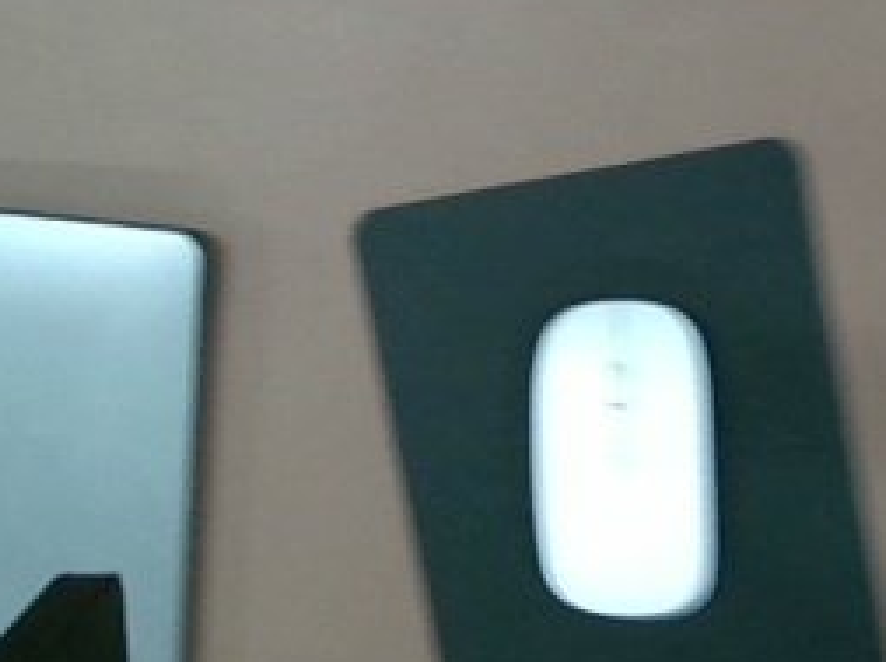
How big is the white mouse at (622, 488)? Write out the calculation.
Physical span ≈ 11.0 cm
Edges: (617, 299), (627, 617)
Apparent span = √((627 − 617)² + (617 − 299)²) = 318 px
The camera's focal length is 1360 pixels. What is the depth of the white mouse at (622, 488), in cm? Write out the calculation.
Distance = focal length × physical span ÷ apparent span = 1360 × 11.0 ÷ 318 = 47.0 cm
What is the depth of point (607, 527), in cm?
46.0
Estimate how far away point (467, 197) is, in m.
0.49
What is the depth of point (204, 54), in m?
0.49
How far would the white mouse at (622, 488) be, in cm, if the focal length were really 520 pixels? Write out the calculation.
Distance = focal length × physical span ÷ apparent span = 520 × 11.0 ÷ 318 = 18.0 cm
